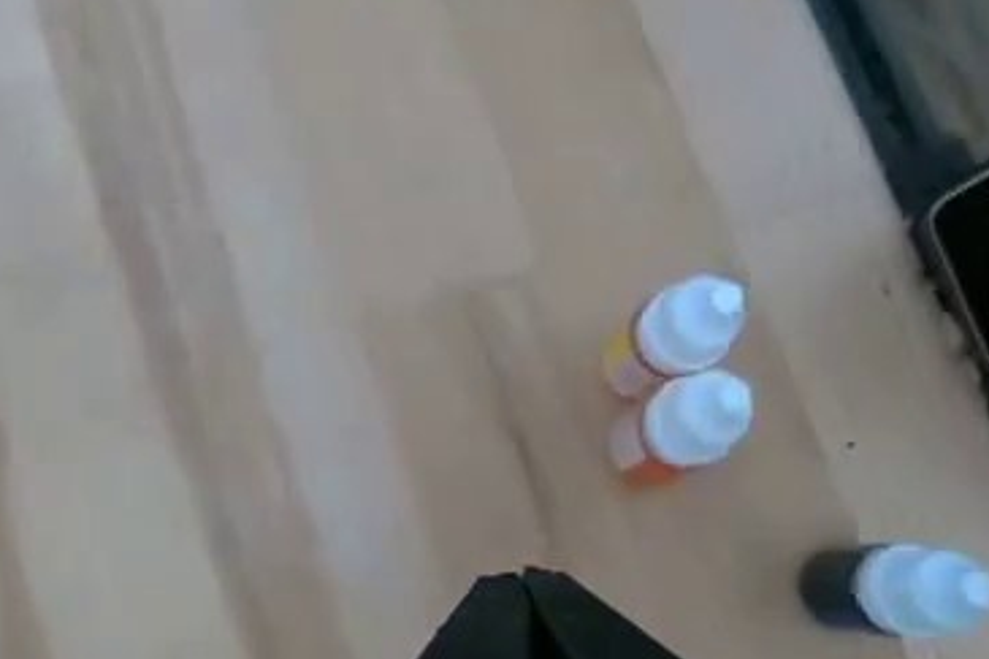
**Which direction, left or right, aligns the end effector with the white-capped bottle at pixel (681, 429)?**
right

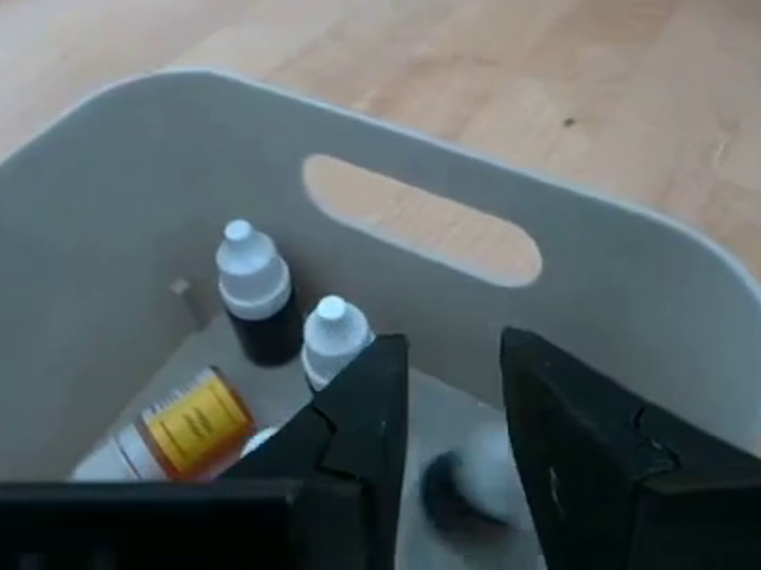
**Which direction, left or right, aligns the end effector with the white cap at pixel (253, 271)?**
left

